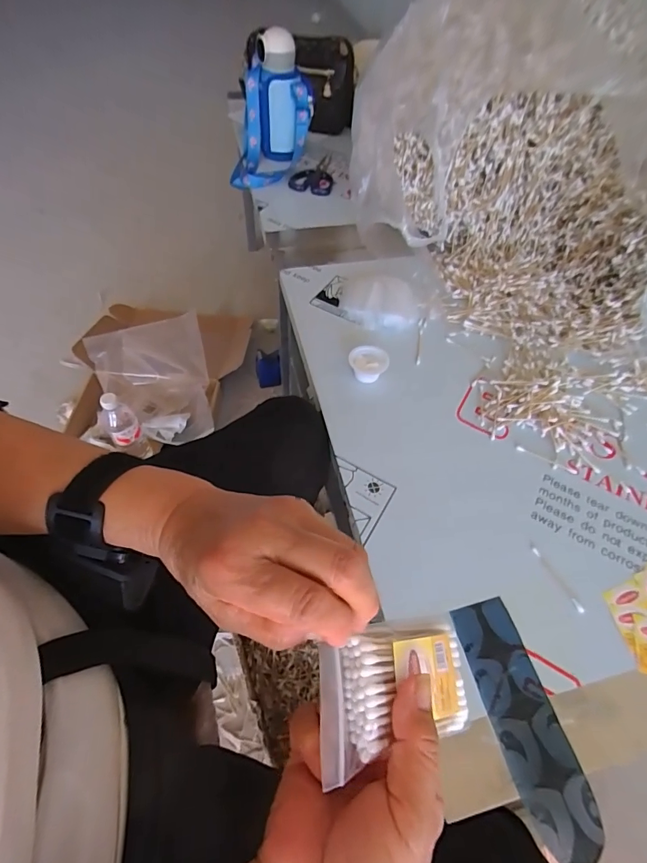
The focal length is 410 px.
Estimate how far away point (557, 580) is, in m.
0.44
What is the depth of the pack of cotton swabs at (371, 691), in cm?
21.4
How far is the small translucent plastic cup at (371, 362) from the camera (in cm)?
58.2
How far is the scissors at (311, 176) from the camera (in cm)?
90.8
